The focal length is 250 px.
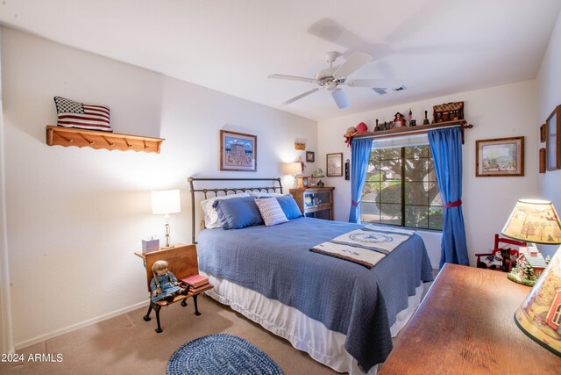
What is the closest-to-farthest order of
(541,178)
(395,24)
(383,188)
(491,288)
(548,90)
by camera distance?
1. (491,288)
2. (395,24)
3. (548,90)
4. (541,178)
5. (383,188)

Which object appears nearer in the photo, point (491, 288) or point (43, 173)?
point (491, 288)

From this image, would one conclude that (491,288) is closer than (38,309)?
Yes

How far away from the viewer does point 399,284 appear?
193 centimetres

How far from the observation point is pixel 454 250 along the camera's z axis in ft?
11.8

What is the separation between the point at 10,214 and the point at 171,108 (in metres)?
1.75

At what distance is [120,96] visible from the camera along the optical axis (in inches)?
102

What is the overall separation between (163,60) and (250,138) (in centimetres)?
159

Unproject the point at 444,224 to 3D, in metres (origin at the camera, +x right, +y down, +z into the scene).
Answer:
(2.41, 0.54, 3.66)

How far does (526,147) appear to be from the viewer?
3193mm

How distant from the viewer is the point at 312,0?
173 cm

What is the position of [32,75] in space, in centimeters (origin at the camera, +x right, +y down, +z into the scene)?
(-210, -95, 212)

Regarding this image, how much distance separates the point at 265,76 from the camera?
3.00 metres

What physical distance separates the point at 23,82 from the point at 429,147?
15.9 feet

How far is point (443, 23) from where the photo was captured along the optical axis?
199cm

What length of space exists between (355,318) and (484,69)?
3.13 metres

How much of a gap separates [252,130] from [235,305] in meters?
2.51

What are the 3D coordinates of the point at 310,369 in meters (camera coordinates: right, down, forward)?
(0.22, 1.30, 1.78)

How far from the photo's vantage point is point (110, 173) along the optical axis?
253 centimetres

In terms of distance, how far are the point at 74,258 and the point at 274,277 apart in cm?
190

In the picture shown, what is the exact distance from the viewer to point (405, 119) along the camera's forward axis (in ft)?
13.3

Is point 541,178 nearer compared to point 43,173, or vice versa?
point 43,173

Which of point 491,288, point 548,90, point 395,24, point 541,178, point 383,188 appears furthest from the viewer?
point 383,188
